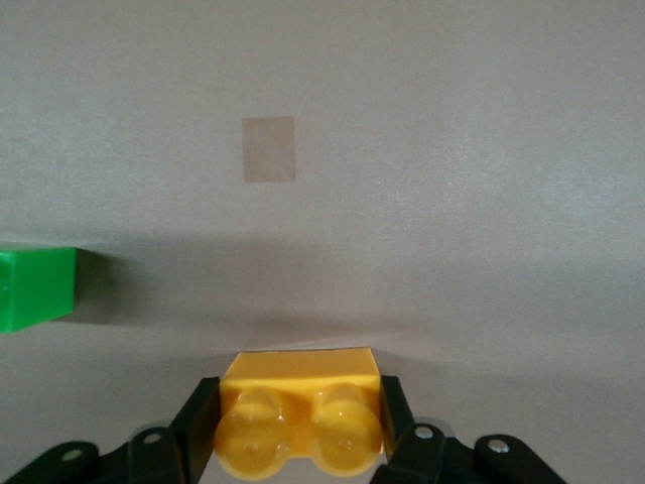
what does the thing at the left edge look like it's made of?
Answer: Smooth, shiny plastic.
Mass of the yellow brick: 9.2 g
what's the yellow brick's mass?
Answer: The yellow brick's mass is 9.2 g.
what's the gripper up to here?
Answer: It seems to be holding a toy brick between its fingers, perhaps to move or place it.
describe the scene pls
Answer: A black two-fingered gripper at the bottom has a yellow toy brick with round studs between its fingers. A green block is partly in view at the left edge. The surface behind is plain and greyish, with a small tan rectangular patch and some soft shadows.
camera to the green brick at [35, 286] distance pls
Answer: 15.4 centimetres.
